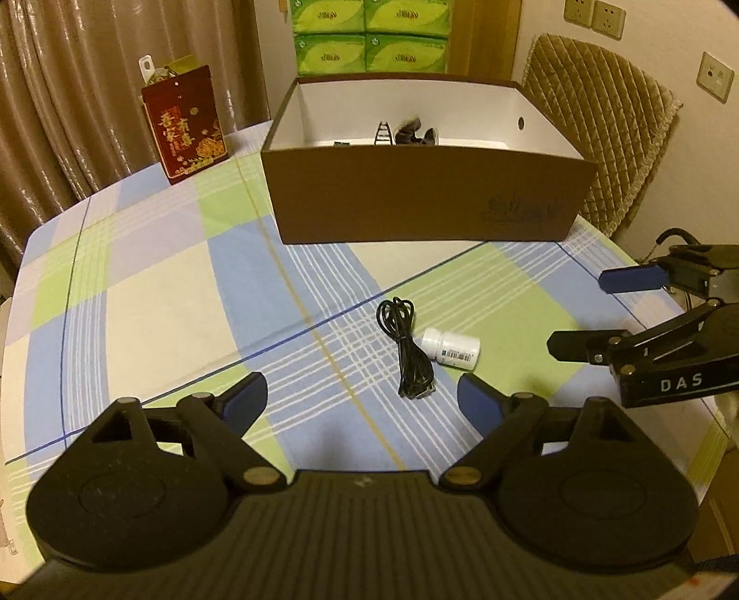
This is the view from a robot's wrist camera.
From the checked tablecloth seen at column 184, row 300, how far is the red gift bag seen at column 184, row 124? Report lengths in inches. 10.7 inches
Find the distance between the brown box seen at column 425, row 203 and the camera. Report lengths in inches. 12.8 inches
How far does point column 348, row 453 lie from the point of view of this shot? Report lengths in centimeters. 23.7 centimeters
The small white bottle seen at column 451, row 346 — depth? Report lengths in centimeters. 26.3 centimeters
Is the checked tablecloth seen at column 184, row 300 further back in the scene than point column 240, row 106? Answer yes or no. no
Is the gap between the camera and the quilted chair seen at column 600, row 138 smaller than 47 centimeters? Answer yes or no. no
